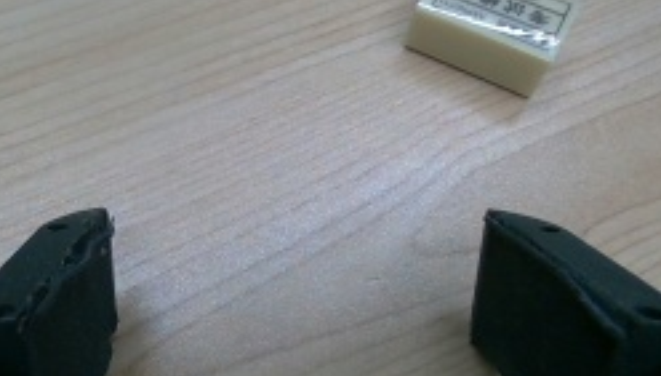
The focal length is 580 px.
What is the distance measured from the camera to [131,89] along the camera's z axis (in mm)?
131

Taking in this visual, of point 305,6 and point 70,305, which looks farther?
point 305,6

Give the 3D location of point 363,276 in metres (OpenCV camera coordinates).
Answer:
(0.006, 0.017, 0.114)

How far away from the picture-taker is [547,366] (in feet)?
0.26

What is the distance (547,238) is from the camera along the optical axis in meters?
0.09

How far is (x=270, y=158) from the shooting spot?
126 mm

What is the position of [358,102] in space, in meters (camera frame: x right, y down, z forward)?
(0.006, -0.019, 0.137)

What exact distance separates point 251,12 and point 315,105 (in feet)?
0.11

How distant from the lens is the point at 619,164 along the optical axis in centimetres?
13.7

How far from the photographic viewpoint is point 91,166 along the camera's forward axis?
11.8 cm

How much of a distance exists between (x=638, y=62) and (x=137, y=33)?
4.83 inches

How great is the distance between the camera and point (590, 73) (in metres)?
0.15

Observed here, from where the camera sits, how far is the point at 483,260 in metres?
0.09

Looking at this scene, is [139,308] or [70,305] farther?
[139,308]

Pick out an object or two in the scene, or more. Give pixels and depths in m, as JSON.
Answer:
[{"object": "eraser", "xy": [491, 25], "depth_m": 0.136}]

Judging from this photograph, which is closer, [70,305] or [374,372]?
[70,305]

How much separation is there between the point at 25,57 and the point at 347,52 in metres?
0.08

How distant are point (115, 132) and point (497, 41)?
8.6 cm
